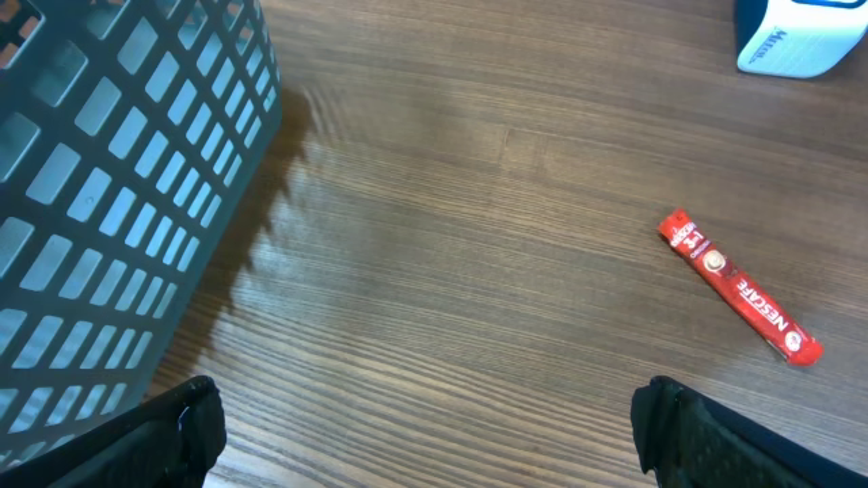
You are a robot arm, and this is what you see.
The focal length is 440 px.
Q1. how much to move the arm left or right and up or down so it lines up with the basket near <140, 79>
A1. I'd say 14.8 cm left and 5.1 cm up.

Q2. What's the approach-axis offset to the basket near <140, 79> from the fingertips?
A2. 16.2 cm along the approach axis.

